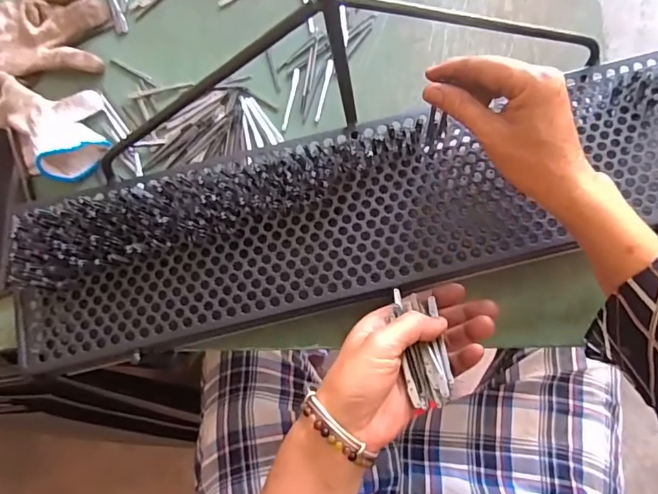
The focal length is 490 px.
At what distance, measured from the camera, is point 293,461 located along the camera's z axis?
312 mm

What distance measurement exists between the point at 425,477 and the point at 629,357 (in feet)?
0.698

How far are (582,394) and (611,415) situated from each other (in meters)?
0.037

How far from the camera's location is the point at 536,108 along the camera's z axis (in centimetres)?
30.2

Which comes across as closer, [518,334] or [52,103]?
[518,334]

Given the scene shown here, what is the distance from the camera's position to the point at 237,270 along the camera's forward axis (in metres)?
0.404

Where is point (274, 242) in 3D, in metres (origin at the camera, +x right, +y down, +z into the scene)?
(-0.043, -0.004, 0.405)

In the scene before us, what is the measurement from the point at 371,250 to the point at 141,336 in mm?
196

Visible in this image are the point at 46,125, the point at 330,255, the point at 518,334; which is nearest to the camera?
the point at 330,255

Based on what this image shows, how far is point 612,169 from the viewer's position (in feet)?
1.239

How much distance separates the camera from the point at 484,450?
0.458m

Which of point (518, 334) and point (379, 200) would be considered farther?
point (518, 334)

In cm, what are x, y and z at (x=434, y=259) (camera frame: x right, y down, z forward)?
(8.5, 1.0, 38.4)

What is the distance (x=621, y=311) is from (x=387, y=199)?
0.192m

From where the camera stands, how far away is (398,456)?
1.513 feet

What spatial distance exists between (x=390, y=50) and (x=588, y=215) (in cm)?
29.2

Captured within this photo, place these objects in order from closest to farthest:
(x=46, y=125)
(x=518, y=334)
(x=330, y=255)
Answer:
(x=330, y=255), (x=518, y=334), (x=46, y=125)

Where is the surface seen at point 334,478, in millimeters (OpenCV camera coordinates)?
(4, 147, 310)

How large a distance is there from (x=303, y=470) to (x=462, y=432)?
22.6 centimetres

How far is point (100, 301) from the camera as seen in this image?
0.419 m

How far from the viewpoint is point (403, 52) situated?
19.73 inches

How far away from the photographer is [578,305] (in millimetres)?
413

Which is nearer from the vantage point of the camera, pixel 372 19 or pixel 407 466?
pixel 407 466
